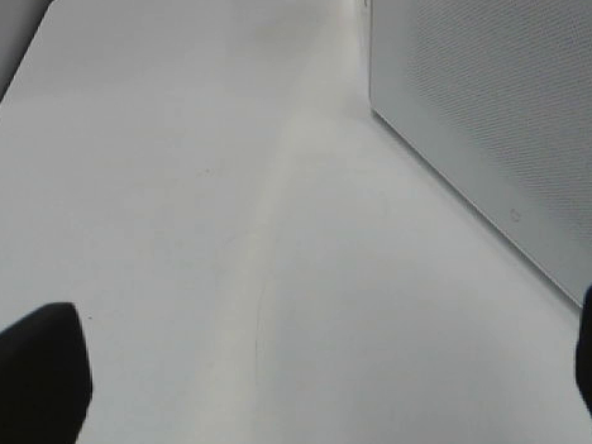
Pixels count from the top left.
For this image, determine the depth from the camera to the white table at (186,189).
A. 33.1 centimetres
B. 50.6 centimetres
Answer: B.
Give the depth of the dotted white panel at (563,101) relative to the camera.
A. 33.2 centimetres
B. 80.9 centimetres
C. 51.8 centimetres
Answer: A.
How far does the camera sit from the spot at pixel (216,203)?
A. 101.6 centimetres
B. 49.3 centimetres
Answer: B.
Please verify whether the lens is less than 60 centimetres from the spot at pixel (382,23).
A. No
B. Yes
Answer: B.
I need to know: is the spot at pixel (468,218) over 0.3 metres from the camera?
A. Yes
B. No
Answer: A.
